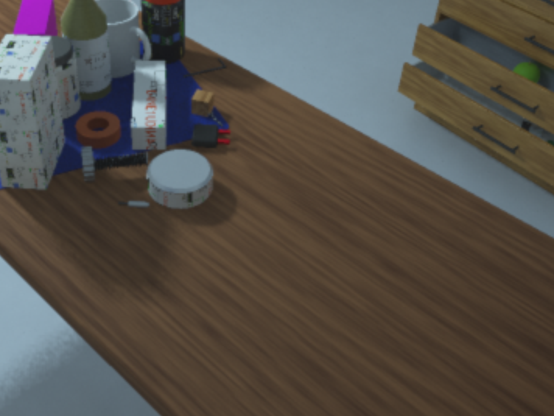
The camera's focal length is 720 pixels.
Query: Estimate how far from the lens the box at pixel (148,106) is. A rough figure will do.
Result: Approx. 100cm
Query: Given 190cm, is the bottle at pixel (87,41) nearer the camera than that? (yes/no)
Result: Yes
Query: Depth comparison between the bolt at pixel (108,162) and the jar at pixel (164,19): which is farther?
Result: The jar
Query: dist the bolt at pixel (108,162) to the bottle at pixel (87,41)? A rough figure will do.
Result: Approx. 20cm
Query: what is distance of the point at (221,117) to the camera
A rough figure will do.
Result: Approx. 107cm
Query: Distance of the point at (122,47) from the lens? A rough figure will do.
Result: Approx. 109cm
